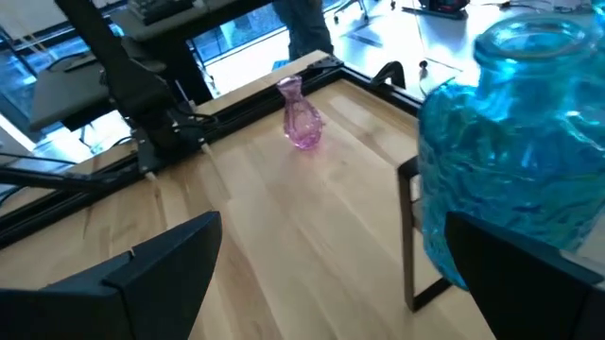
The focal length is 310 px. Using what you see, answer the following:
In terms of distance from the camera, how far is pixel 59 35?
2447mm

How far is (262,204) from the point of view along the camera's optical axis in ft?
1.408

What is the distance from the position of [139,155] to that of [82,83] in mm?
502

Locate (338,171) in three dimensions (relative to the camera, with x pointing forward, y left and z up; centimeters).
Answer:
(43.8, -4.3, -0.3)

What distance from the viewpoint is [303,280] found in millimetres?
328

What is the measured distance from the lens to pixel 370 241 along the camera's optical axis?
13.47 inches

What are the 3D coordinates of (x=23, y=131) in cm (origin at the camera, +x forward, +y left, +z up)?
(281.8, 265.8, 35.2)

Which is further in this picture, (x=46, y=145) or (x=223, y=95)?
(x=46, y=145)

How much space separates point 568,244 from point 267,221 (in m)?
0.327

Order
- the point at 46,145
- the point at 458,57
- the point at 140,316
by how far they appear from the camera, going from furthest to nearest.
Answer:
the point at 46,145
the point at 458,57
the point at 140,316

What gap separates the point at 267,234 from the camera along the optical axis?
1.269 ft

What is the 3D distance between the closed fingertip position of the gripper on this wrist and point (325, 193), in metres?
0.305

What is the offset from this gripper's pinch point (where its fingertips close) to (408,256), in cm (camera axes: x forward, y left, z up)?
(10.3, -5.9, -4.2)

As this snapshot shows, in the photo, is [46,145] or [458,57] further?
[46,145]

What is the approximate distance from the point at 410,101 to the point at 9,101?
3.672m

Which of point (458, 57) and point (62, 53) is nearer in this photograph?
point (458, 57)

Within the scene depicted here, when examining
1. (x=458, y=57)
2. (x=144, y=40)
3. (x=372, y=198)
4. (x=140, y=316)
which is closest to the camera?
(x=140, y=316)

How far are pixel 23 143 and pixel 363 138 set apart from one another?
3546 millimetres

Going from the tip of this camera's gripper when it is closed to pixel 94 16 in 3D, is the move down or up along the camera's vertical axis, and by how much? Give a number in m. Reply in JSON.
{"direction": "up", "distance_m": 0.222}

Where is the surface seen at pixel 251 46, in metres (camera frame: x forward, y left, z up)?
(3.447, 0.642, 1.388)

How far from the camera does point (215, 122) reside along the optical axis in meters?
0.565

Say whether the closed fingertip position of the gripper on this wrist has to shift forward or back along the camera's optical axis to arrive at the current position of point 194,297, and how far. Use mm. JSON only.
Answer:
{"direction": "back", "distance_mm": 24}

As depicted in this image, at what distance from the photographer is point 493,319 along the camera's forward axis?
0.278 feet

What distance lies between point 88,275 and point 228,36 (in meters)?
3.791

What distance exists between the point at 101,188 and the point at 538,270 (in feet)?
2.044

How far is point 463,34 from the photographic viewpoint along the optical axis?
2.495 m

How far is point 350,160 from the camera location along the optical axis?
1.471ft
